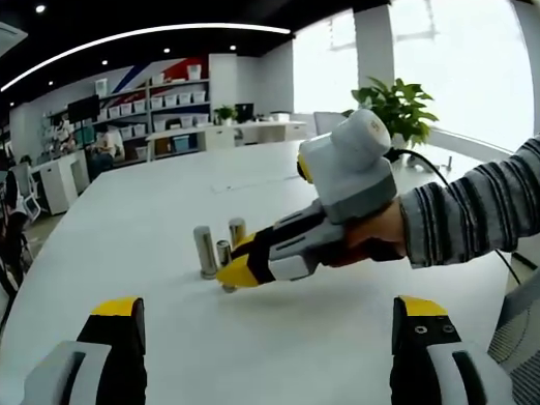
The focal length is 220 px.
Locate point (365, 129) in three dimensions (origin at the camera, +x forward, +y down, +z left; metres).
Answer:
(0.136, -0.050, -0.066)

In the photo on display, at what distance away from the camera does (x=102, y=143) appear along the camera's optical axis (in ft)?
10.346

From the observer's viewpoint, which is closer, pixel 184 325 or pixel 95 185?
pixel 184 325

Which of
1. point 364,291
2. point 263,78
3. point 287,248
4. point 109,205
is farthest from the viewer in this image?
point 263,78

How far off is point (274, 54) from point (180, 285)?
5596mm

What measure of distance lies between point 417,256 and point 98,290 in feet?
1.183

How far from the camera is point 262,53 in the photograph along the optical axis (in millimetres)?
4869

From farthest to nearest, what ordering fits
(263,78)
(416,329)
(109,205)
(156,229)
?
(263,78) → (109,205) → (156,229) → (416,329)

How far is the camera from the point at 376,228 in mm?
161

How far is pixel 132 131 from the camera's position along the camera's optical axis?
4.089 metres

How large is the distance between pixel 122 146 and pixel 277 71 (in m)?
3.848

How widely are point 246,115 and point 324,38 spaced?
203.9cm

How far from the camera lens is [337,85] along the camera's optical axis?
10.208ft

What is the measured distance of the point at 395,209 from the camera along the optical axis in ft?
0.517

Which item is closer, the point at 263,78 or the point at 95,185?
the point at 95,185

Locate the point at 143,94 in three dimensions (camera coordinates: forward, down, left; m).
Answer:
(4.066, -2.539, 2.946)

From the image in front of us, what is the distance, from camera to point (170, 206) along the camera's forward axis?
1.480 ft

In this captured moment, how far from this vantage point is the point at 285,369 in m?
0.144

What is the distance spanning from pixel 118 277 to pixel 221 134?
275.8cm

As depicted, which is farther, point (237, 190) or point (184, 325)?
point (237, 190)

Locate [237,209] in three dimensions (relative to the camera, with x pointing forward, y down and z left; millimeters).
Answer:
(428, 14, 64)

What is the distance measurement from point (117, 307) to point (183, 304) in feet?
0.490

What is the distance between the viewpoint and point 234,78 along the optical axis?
4.837m
